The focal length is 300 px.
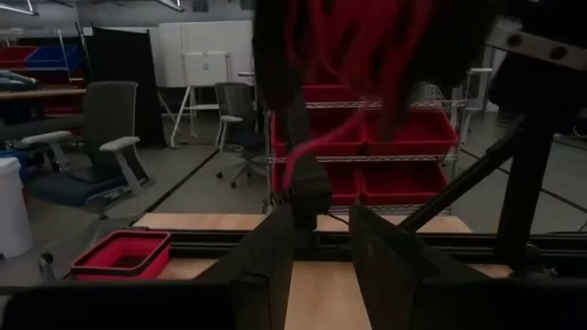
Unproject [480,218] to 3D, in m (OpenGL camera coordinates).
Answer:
(1.393, -0.386, -2.219)

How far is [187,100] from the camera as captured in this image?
4661 mm

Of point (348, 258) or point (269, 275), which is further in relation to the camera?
point (348, 258)

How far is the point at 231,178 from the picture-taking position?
3158mm

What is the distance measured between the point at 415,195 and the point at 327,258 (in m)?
1.370

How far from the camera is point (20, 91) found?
296.7 cm

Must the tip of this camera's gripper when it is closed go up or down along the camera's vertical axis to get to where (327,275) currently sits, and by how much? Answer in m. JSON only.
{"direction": "down", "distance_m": 0.159}

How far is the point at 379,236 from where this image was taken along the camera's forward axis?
0.258 feet

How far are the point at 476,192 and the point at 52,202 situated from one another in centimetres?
318.6

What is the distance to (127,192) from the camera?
1.821 m

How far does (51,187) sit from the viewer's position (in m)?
1.678

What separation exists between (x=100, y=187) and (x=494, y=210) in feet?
9.179

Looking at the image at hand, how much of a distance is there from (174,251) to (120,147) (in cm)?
131.9

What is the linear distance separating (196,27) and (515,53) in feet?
15.748

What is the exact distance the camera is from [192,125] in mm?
4799

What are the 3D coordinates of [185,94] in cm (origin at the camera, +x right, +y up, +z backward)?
(-170.8, 113.2, -461.2)

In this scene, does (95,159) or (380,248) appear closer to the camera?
(380,248)

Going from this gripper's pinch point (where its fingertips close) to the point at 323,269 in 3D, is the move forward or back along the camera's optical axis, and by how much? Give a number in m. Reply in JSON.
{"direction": "forward", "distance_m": 0.394}

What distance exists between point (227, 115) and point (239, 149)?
16.91 inches

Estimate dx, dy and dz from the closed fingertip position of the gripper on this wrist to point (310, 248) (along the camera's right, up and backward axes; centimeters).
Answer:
(1.7, -12.6, -41.9)

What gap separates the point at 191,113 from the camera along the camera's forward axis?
4750 millimetres

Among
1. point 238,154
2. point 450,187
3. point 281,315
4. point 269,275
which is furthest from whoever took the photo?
point 238,154

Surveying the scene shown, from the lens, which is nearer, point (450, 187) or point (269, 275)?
point (269, 275)

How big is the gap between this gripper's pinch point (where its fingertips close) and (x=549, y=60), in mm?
146

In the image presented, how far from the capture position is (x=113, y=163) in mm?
1846

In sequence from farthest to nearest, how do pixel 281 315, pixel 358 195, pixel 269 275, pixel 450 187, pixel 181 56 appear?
pixel 181 56, pixel 358 195, pixel 450 187, pixel 281 315, pixel 269 275

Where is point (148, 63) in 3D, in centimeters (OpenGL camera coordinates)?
(-197.4, 139.2, -395.1)
